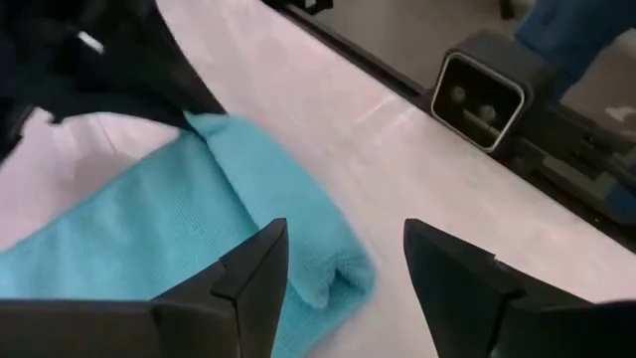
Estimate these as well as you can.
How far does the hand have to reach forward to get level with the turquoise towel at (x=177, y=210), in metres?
It's 0.070 metres.
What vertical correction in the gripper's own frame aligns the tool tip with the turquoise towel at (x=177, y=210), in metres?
Go 0.022 metres down.
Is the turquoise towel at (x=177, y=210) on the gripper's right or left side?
Left, judging by the image.
